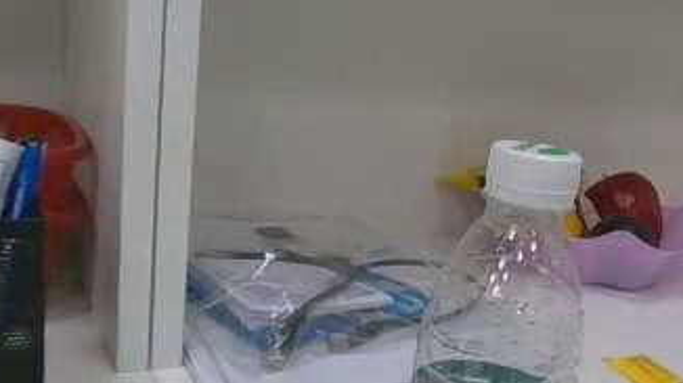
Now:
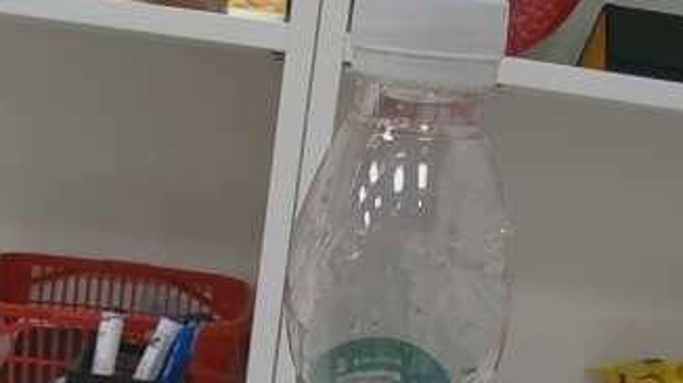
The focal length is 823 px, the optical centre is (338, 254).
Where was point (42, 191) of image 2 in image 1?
out of view
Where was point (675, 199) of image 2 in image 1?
out of view
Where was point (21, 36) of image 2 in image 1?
out of view
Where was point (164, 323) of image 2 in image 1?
out of view
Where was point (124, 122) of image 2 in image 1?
out of view
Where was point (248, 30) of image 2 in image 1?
out of view
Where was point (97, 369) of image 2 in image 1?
out of view
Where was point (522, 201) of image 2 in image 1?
out of view
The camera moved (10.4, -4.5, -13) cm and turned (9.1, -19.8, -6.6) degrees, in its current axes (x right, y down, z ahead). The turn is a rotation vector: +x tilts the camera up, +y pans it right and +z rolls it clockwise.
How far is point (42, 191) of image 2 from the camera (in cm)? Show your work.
Same point in image 1: out of view, so can't triangulate
Depth ≈ 78.0 cm
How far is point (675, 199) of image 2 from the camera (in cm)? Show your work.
Same point in image 1: out of view, so can't triangulate
Depth ≈ 82.5 cm
